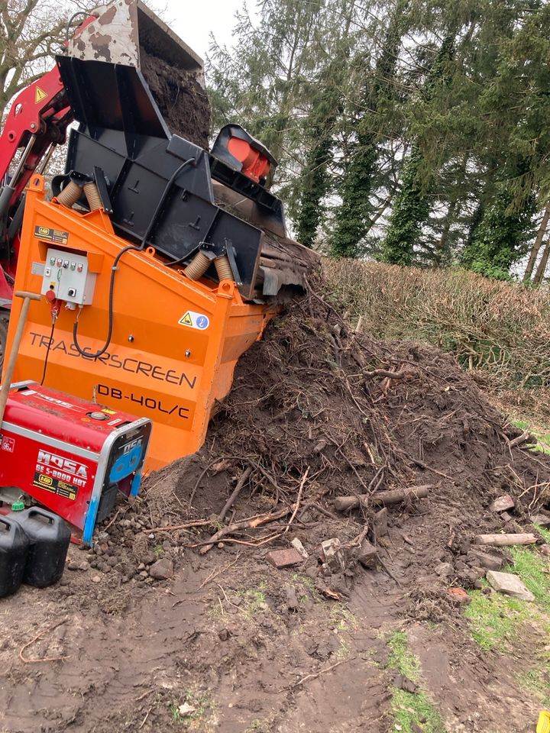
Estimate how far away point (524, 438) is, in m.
6.273
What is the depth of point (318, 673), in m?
2.479
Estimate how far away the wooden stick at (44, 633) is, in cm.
221.6
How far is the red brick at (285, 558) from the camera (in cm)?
325.8
